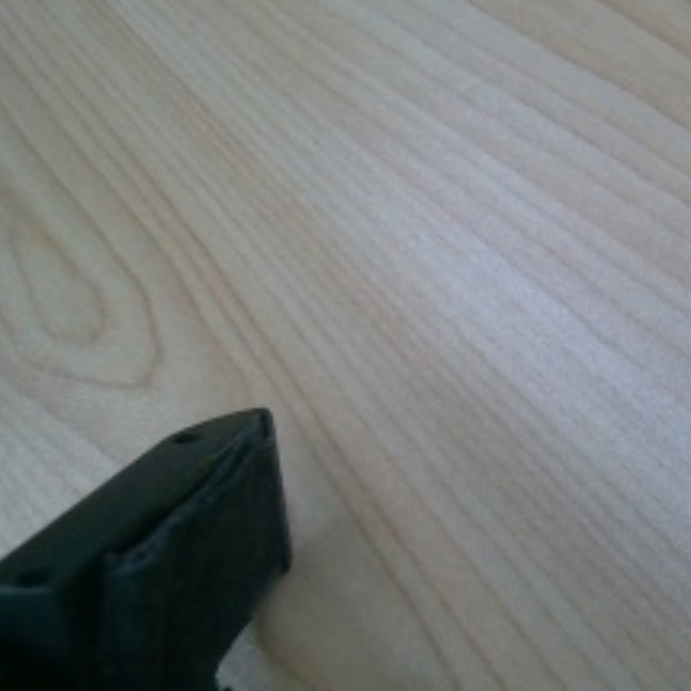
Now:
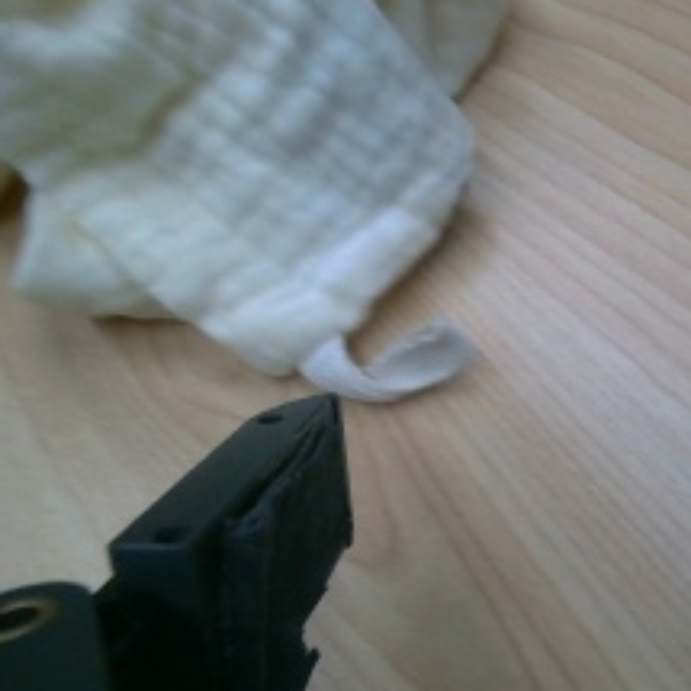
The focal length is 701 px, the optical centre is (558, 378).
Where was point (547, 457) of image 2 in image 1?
[469, 420]
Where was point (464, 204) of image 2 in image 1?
[367, 127]
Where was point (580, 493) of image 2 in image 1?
[506, 460]
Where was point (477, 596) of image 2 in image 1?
[386, 584]
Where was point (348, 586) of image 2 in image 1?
hidden
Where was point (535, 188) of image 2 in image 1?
[453, 111]
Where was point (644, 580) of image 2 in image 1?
[581, 558]
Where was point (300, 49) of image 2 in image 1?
out of view
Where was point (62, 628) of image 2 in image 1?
on the gripper
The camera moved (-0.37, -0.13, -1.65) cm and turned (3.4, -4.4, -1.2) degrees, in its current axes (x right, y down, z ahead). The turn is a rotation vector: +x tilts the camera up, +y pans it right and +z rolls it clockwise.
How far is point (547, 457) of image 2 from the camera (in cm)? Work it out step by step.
In image 1: (469, 420)
Lens distortion: small
With the camera's turn undone = (469, 420) rotated by (-3.4, 4.4, 1.2) degrees = (522, 460)
Disparity in x = 522 - 547 = -25 px
Pixels from centre = 522 - 558 = -36 px
Depth = (focal length · move right - pixels from centre · move ahead) / disparity = (701 · (-0.37) - (-36) · (-1.65)) / (-25) = (-259.37 - 59.4) / (-25) = -318.77 / (-25) = 12.8 cm
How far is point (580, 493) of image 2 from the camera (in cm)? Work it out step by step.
In image 1: (506, 460)
Lens distortion: small
With the camera's turn undone = (506, 460) rotated by (-3.4, 4.4, 1.2) degrees = (558, 502)
Disparity in x = 558 - 580 = -22 px
Pixels from centre = 558 - 558 = 0 px
Depth = (focal length · move right - pixels from centre · move ahead) / disparity = (701 · (-0.37) - 0 · (-1.65)) / (-22) = (-259.37 - 0) / (-22) = -259.37 / (-22) = 11.8 cm
